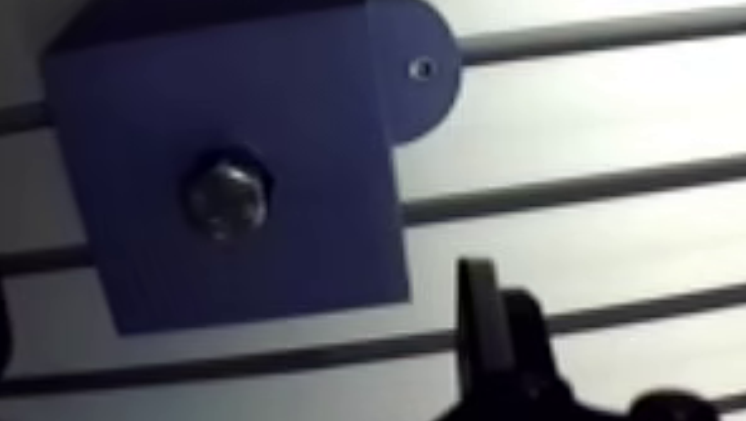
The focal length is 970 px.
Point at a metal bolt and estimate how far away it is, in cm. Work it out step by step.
Pixel: (228, 187)
Endpoints: (226, 155), (226, 240)
Apparent size = 240 − 155 = 85 px
Real size ≈ 1.9 cm
Distance from the camera = focal length × real size ÷ apparent size = 970 × 1.9 ÷ 85 = 21.7 cm
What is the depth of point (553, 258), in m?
0.31
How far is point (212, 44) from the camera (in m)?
0.20
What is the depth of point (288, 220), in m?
0.22
